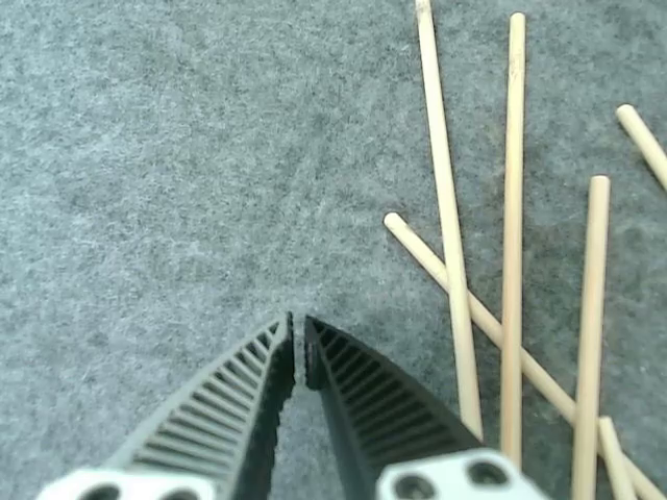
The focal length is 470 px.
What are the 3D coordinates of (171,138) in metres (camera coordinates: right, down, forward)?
(-0.056, -0.039, 0.164)

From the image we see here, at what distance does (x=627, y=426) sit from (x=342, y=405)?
0.336ft

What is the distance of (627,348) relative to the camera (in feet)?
0.485

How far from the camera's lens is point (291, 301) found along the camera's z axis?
15.0 cm

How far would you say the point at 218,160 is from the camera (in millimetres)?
162

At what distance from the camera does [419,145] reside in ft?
0.539

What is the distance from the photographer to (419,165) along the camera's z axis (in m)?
0.162

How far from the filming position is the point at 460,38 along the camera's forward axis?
17.6cm

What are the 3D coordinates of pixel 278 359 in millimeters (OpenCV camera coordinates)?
(-13, 25, 109)

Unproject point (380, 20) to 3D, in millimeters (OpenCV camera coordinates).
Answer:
(18, -85, 176)

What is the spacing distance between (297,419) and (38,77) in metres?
0.150

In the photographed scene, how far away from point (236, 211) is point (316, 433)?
2.94 inches

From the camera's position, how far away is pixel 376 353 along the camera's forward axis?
11.1 cm

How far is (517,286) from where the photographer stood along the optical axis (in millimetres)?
146

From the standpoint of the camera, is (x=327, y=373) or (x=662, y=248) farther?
(x=662, y=248)

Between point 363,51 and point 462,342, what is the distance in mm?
109

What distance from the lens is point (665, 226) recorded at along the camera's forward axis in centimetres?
15.8

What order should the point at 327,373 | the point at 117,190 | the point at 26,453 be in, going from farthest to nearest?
the point at 117,190
the point at 26,453
the point at 327,373

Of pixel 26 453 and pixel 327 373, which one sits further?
pixel 26 453

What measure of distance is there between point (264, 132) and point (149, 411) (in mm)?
97

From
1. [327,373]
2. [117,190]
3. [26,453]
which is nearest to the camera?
[327,373]

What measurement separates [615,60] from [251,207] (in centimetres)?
14.4
